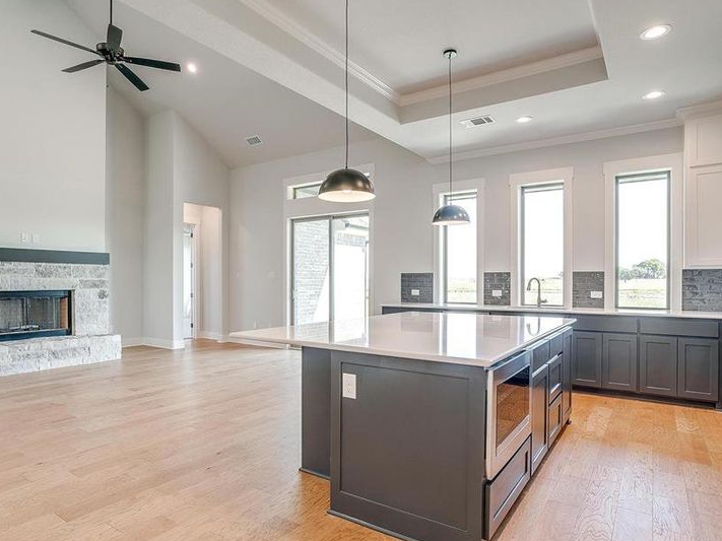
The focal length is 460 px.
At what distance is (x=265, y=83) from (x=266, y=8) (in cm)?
304

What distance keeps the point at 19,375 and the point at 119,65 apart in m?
3.87

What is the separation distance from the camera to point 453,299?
20.6ft

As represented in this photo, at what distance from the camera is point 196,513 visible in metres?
2.31

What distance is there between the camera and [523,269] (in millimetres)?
5814

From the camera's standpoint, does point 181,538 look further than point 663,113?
No

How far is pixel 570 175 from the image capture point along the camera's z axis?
18.0 feet

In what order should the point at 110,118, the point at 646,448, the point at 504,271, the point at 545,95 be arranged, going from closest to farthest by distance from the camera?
1. the point at 646,448
2. the point at 545,95
3. the point at 504,271
4. the point at 110,118

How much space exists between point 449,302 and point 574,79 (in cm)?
309

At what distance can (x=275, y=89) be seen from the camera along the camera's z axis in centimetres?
648

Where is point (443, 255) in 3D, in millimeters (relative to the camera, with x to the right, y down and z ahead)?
(1122, -203, 6335)

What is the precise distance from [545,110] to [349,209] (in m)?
3.28

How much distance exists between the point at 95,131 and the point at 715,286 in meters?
7.94

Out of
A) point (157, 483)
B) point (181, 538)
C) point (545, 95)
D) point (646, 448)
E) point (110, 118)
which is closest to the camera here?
point (181, 538)

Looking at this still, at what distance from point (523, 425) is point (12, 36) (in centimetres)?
727

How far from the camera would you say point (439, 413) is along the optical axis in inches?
79.0

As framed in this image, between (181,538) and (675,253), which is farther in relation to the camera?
(675,253)

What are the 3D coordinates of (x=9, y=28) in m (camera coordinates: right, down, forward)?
(-4.40, -3.02, 5.76)

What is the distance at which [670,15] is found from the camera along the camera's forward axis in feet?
9.99

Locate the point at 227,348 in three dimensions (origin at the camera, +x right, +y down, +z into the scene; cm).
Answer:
(-226, 133, 772)

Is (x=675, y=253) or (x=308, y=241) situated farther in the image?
(x=308, y=241)

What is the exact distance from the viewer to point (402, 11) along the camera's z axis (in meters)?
3.63

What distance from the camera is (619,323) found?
4609 mm
